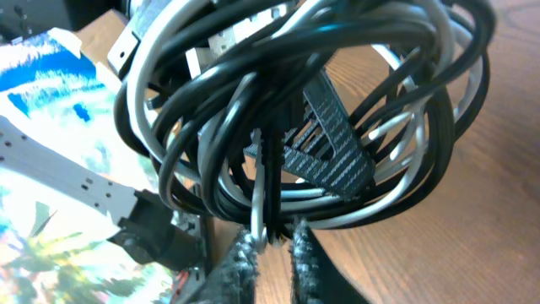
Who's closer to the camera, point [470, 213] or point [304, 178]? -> Point [304, 178].
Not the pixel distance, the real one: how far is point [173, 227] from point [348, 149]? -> 39.9 cm.
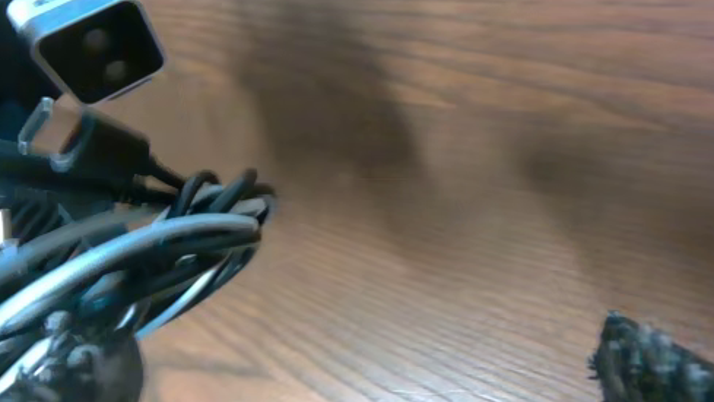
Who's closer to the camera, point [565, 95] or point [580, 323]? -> Point [580, 323].
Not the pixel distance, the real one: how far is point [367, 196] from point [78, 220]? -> 16.4 cm.
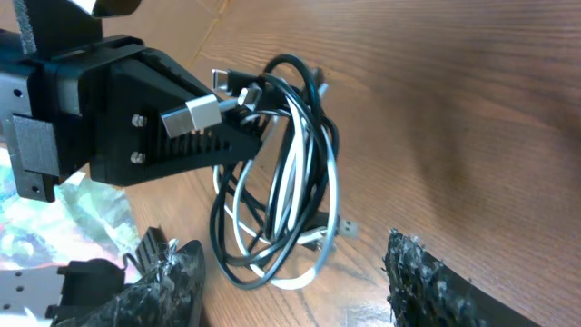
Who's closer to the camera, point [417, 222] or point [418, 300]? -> Point [418, 300].
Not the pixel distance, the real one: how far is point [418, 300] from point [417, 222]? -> 21.2 cm.
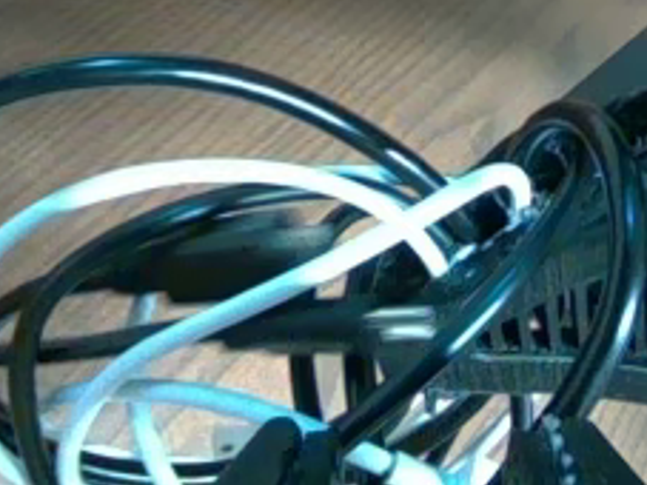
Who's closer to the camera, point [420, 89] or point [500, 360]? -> Point [500, 360].
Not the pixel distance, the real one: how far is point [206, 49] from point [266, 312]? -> 22.5 cm.
